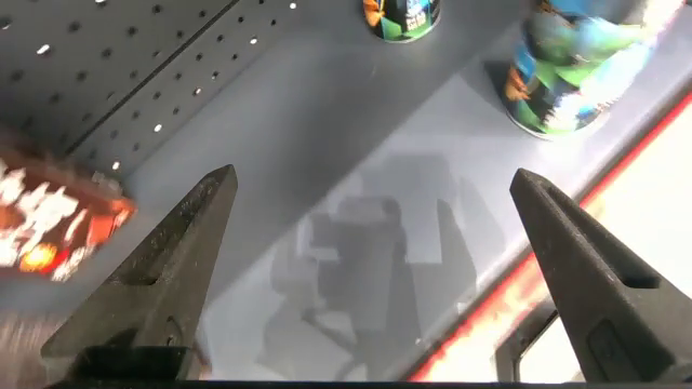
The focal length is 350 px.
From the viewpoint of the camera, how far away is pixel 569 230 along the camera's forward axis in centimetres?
9.3

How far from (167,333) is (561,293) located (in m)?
0.10

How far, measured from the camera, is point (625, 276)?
80 mm

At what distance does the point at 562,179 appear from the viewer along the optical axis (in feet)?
0.75

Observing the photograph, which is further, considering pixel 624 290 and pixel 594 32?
pixel 594 32

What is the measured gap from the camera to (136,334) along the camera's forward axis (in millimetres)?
65

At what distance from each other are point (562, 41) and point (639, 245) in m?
0.13

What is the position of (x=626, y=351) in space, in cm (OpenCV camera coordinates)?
(5.8, 3.1, 7.2)

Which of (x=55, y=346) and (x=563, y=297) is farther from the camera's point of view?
(x=563, y=297)

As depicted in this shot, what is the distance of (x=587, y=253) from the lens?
3.37 inches

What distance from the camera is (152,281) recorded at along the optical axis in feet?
0.26

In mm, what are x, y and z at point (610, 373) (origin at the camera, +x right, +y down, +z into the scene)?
(58, 38, 77)

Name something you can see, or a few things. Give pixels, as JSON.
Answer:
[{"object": "red strip", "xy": [644, 144]}]

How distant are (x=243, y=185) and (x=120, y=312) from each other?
219 mm

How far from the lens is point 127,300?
2.83 inches

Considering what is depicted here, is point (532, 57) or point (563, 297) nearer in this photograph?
point (563, 297)

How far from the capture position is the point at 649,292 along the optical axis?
0.246ft
